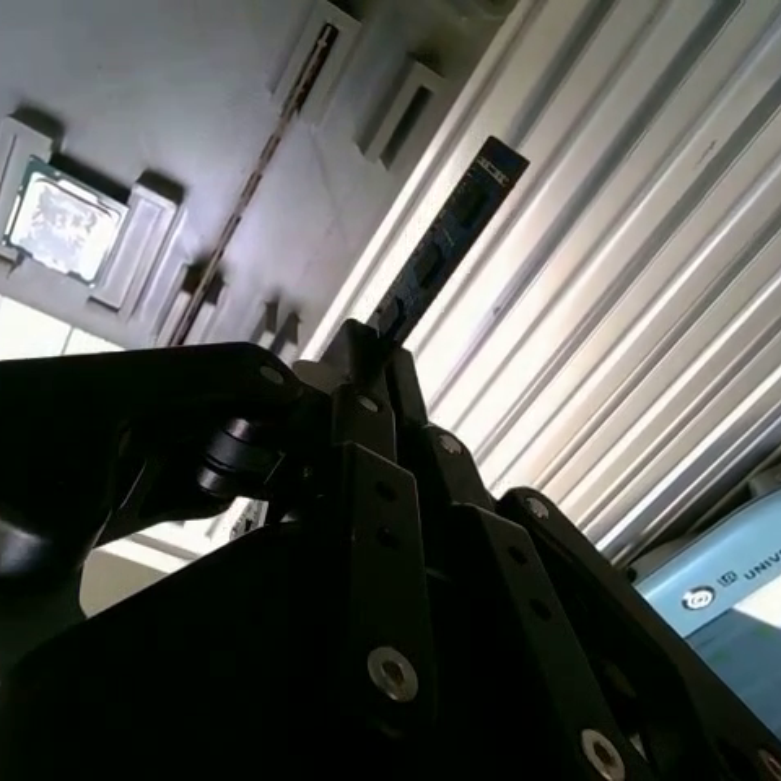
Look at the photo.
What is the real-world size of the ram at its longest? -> 0.050m
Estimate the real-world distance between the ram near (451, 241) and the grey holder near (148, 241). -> 0.147m
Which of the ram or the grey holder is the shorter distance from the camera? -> The ram
